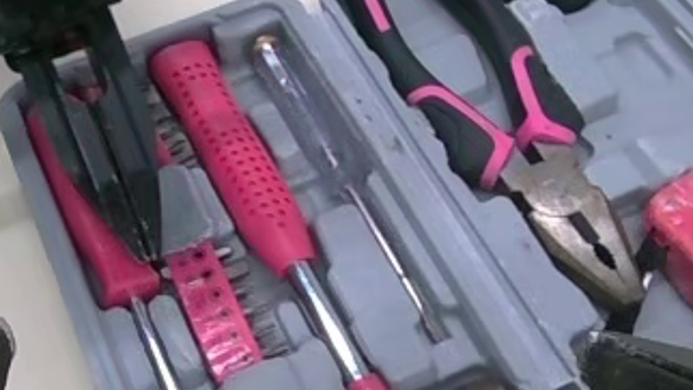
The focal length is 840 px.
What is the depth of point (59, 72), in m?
0.268
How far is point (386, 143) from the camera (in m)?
0.282
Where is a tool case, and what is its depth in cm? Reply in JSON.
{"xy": [674, 80], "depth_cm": 29.4}
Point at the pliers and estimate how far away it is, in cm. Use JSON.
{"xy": [530, 162], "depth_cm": 28.6}
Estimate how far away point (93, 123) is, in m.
0.259
